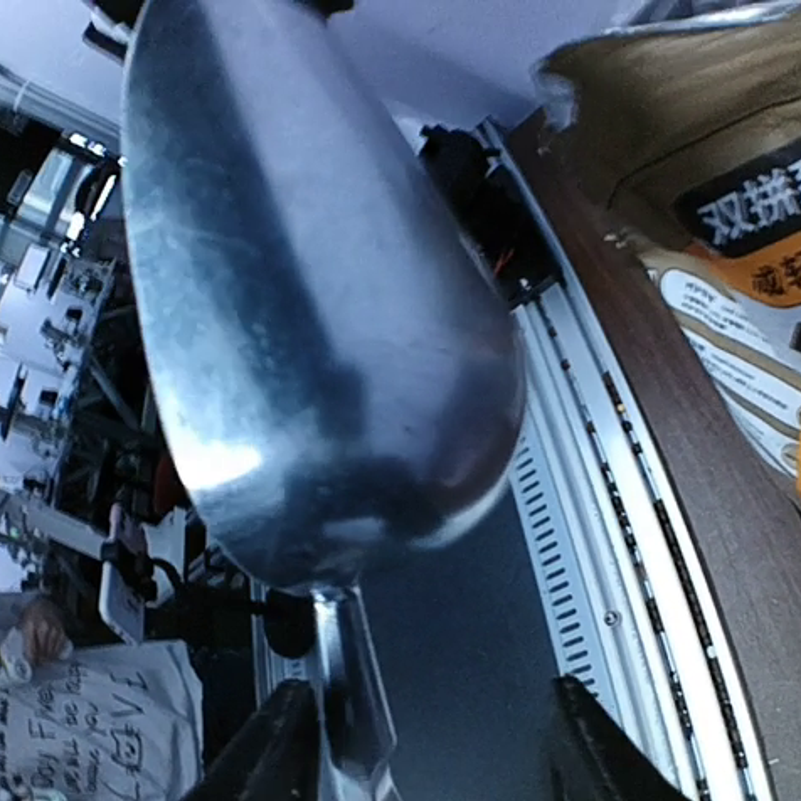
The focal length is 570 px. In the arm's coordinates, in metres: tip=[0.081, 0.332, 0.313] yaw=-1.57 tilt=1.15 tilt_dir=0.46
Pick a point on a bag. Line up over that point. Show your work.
Bag: pixel (773, 159)
Where the gripper would land: (430, 706)
Error right in the picture ≈ 0.088 m
Error up in the picture ≈ 0.101 m
Picture right, in the arm's axes = (cos(yaw), sin(yaw)) = (cos(-1.57), sin(-1.57)) = (0.001, -1.000)
Picture up, in the arm's axes = (-sin(yaw), cos(yaw)) = (1.000, 0.001)
Move = error right × picture right + error up × picture up = 0.088 × (0.001, -1.000) + 0.101 × (1.000, 0.001) = (0.101, -0.088) m
Goal = tip + move = (0.081, 0.332) + (0.101, -0.088) = (0.182, 0.244) m
Distance to move = √(0.101² + (-0.088)²) = 0.134 m
Lined up to begin with (within 0.02 m)? 0.134 ≥ 0.02, so no
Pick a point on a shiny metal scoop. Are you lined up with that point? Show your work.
Shiny metal scoop: pixel (332, 340)
Where the gripper would land: (430, 706)
Error right in the picture ≈ 0.033 m (measured in the arm's xy plane; from this camera angle, the point appears left of the landing spot)
Error up in the picture ≈ 0.036 m
Picture right, in the arm's axes = (cos(yaw), sin(yaw)) = (cos(-1.57), sin(-1.57)) = (0.001, -1.000)
Picture up, in the arm's axes = (-sin(yaw), cos(yaw)) = (1.000, 0.001)
Move = error right × picture right + error up × picture up = 0.033 × (0.001, -1.000) + 0.036 × (1.000, 0.001) = (0.036, -0.033) m
Goal = tip + move = (0.081, 0.332) + (0.036, -0.033) = (0.117, 0.299) m
Distance to move = √(0.036² + (-0.033)²) = 0.049 m
Lined up (within 0.02 m)? 0.049 ≥ 0.02, so no
